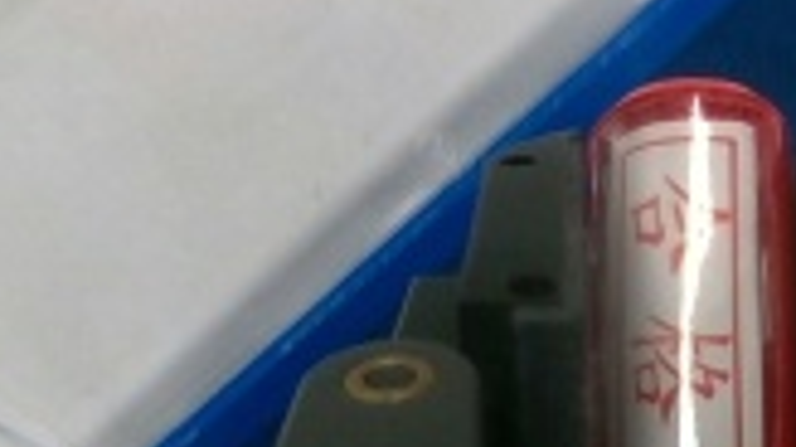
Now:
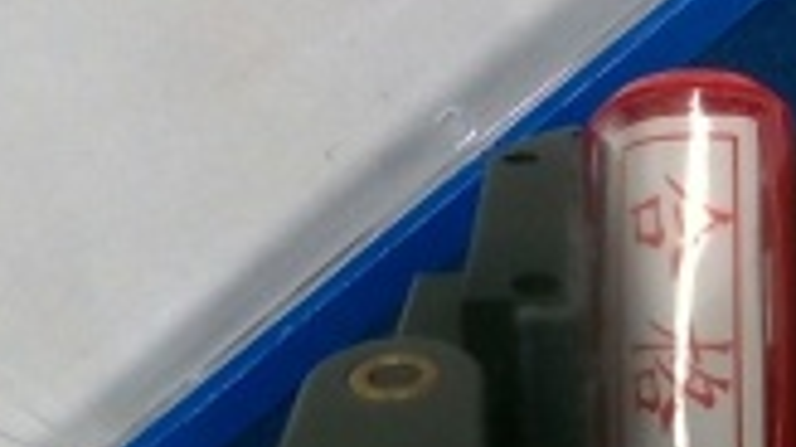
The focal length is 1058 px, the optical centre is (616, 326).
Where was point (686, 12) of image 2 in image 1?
[635, 45]
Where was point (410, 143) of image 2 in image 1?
[391, 178]
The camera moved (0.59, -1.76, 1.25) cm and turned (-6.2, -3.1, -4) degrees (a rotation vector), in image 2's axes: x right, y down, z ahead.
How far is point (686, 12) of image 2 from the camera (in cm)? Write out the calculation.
In image 1: (635, 45)
Lens distortion: small
With the camera's turn undone = (635, 45) rotated by (6.2, 3.1, 4) degrees = (719, -79)
Shift in y = -79 - 12 = -91 px
Pixels from centre = -79 - 326 = -405 px
Depth = (focal length × move down - pixels from centre × move ahead) / shift = (1058 × (-1.76) - (-405) × 1.25) / (-91) = (-1862.08 - (-506.25)) / (-91) = -1355.83 / (-91) = 14.9 cm
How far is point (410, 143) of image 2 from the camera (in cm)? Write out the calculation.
In image 1: (391, 178)
Lens distortion: small
With the camera's turn undone = (391, 178) rotated by (6.2, 3.1, 4) degrees = (461, 47)
Shift in y = 47 - 143 = -96 px
Pixels from centre = 47 - 326 = -279 px
Depth = (focal length × move down - pixels from centre × move ahead) / shift = (1058 × (-1.76) - (-279) × 1.25) / (-96) = (-1862.08 - (-348.75)) / (-96) = -1513.33 / (-96) = 15.8 cm
